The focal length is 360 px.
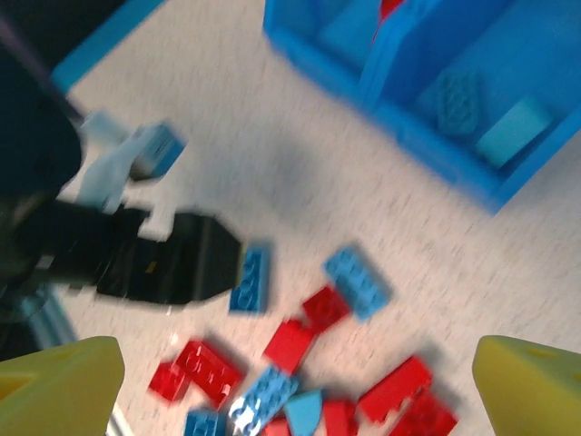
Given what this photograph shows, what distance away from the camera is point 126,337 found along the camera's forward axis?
38.8cm

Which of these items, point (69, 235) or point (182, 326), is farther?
point (182, 326)

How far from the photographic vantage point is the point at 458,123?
1.140 ft

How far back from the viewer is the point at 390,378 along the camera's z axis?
286mm

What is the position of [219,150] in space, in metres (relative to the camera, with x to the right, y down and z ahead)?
(-0.087, -0.086, 0.427)

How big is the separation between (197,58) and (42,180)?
40.5cm

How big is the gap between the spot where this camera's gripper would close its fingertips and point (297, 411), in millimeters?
238

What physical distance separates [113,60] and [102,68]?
0.066 ft

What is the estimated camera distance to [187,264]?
22.5cm

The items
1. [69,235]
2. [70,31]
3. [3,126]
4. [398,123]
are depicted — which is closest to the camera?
[3,126]

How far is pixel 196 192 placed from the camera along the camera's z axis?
418 mm

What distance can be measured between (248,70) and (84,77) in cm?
26.3

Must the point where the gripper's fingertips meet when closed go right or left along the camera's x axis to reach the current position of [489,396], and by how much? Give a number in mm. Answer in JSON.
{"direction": "right", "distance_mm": 48}

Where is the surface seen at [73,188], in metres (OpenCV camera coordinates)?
(-0.290, -0.044, 0.467)

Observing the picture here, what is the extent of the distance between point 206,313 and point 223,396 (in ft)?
0.276

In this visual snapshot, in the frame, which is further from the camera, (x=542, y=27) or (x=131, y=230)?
(x=542, y=27)

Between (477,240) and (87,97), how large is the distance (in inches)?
21.22

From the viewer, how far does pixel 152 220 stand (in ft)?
1.386

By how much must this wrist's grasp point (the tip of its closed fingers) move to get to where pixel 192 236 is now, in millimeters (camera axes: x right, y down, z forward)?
(-65, -25, 133)

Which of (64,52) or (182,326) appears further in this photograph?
(64,52)

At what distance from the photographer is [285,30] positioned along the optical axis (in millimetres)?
391

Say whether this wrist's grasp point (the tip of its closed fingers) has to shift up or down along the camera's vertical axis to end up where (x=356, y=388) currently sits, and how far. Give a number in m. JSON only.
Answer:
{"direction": "down", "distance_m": 0.115}

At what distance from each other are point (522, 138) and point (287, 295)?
259mm

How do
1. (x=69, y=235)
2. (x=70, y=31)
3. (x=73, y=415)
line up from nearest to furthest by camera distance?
(x=73, y=415) < (x=69, y=235) < (x=70, y=31)

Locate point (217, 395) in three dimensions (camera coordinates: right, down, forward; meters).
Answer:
(-0.069, 0.161, 0.327)

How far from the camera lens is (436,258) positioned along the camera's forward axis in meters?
0.333

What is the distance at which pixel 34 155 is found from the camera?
0.430ft
